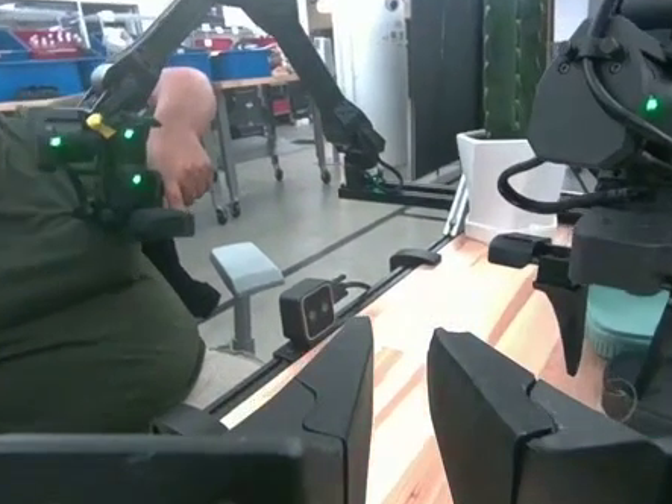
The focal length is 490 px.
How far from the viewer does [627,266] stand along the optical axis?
0.882ft

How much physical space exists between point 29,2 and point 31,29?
0.369 meters

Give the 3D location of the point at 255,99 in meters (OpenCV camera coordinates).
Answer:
(-0.637, -1.218, 3.938)

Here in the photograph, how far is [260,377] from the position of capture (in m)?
0.417

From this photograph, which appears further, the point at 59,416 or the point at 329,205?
the point at 329,205

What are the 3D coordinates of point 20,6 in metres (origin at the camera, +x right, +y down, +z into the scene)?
(-2.052, -1.596, 3.226)

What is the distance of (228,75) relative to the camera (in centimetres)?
329.7

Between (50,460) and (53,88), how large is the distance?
3.119 metres

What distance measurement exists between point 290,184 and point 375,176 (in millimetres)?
3538

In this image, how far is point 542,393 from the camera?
0.226 ft

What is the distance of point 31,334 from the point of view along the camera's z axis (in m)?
0.535

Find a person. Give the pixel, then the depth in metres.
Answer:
[2,278], 0.514 metres

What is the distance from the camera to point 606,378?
0.342 metres

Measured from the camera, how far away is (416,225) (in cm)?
322.6

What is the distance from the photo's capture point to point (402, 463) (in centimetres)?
31.4

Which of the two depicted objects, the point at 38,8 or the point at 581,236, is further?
the point at 38,8

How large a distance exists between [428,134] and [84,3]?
2.569 metres

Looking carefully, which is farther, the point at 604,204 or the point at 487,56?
the point at 487,56
